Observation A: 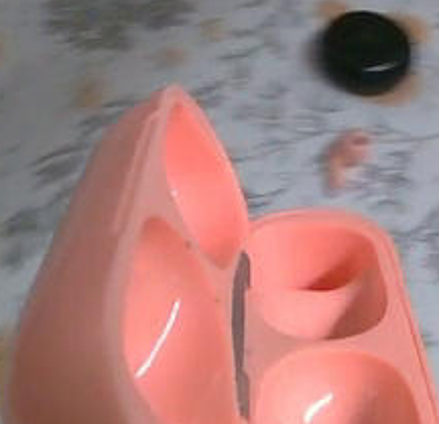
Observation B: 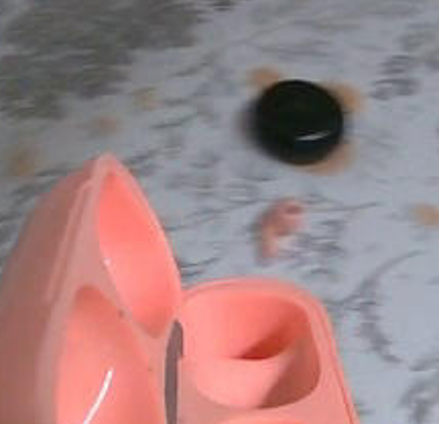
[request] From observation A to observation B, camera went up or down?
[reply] Up
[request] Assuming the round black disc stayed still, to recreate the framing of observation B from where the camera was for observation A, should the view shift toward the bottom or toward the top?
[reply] Toward the top
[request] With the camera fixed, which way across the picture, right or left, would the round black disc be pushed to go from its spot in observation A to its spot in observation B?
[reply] Left
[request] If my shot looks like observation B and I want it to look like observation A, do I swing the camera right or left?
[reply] Left
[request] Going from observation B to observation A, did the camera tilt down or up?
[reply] Down
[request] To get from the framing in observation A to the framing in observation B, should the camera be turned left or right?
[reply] Right
